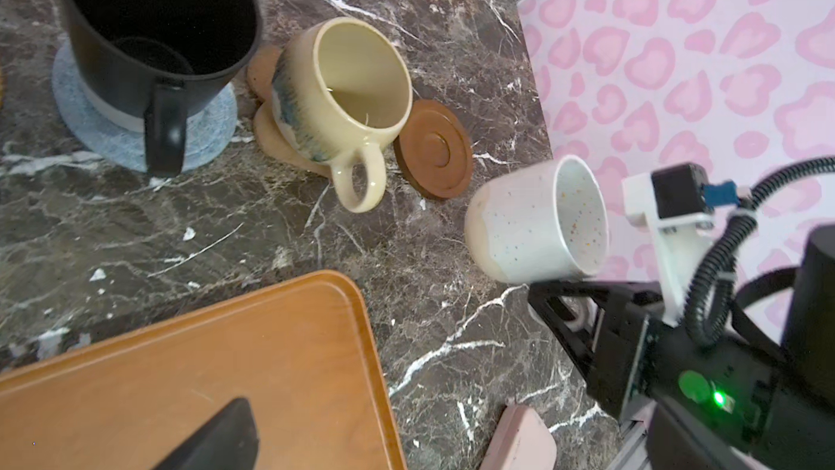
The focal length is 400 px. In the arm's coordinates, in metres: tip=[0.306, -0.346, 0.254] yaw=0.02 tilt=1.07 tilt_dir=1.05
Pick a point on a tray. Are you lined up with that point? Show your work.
Tray: at (18, 452)
Spot straight below the gripper: (187, 390)
Offset right in the image ~ -0.070 m
Offset up in the image ~ -0.025 m
Image right, in the arm's axes = (cos(yaw), sin(yaw)) = (cos(0.02), sin(0.02)) = (1.000, 0.020)
Image up, in the arm's axes = (-sin(yaw), cos(yaw)) = (-0.020, 1.000)
Move = offset right * image right + offset up * image up = -0.070 * (1.000, 0.020) + (-0.025) * (-0.020, 1.000) = (-0.070, -0.026) m
New position = tip + move = (0.306, -0.346) + (-0.070, -0.026) = (0.236, -0.372) m
Length of the move = sqrt((-0.070)**2 + (-0.026)**2) = 0.075 m
Lined up (within 0.02 m)? 0.075 >= 0.02, so no
